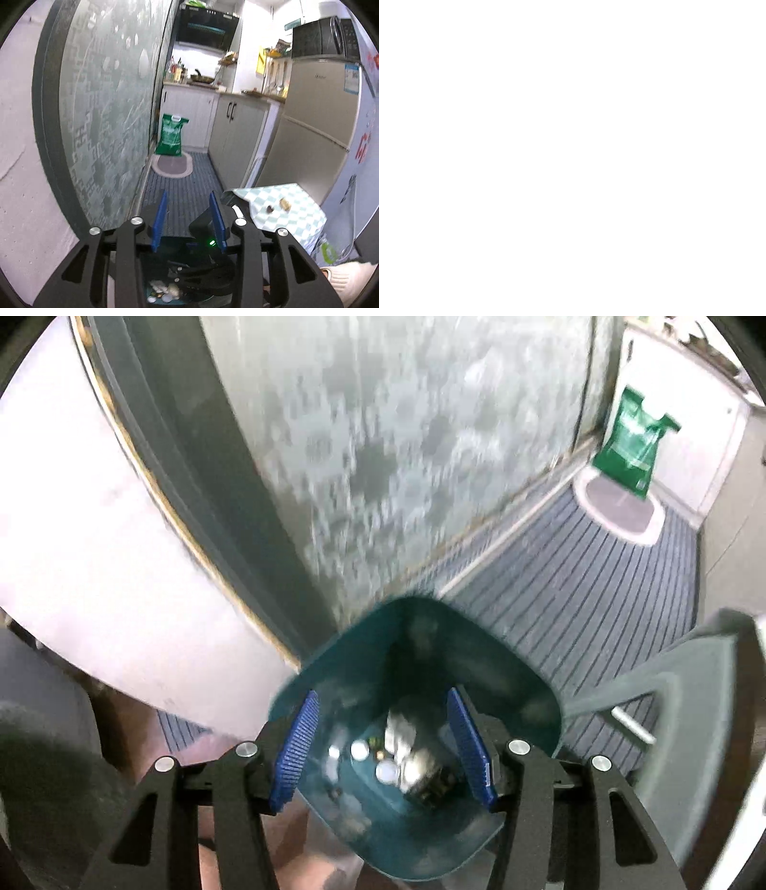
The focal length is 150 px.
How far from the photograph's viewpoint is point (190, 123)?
152.7 cm

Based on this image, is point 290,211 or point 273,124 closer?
point 290,211

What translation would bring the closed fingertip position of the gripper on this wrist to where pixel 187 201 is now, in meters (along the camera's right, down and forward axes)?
(-0.005, 0.268, 0.824)

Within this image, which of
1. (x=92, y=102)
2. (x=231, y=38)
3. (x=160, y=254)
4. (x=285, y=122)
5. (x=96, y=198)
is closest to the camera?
(x=92, y=102)

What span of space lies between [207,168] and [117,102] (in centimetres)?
113.9

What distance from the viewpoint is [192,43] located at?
4.789 feet

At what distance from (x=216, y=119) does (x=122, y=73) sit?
1.222m

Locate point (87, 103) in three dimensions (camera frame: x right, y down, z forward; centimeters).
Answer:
(-19.1, -10.1, 21.2)

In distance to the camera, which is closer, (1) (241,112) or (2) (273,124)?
(2) (273,124)

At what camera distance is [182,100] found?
1406mm

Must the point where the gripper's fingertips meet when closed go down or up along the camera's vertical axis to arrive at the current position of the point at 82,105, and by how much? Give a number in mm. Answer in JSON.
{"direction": "up", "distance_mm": 127}

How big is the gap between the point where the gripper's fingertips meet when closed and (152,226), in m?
0.058

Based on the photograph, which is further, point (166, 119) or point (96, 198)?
point (166, 119)

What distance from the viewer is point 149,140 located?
3.582 feet

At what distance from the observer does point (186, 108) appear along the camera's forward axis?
4.757ft

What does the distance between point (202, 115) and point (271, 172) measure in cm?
102.5

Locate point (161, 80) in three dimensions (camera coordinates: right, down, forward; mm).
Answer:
(-276, -793, 1344)

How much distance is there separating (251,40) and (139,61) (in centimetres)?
143.9

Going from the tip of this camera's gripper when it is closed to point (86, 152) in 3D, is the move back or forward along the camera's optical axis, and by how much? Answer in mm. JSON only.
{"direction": "forward", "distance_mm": 111}

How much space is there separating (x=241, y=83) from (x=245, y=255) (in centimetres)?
162.8

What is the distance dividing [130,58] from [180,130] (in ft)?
3.738

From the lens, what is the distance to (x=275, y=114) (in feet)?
2.083

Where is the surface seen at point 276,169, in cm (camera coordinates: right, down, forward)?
(42.9, 6.5, 61.7)

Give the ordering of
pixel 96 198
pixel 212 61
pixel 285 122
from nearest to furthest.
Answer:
pixel 96 198 < pixel 285 122 < pixel 212 61

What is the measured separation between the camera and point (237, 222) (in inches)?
3.00

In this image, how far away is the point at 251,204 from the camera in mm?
313

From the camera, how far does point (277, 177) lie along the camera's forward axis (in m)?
0.599
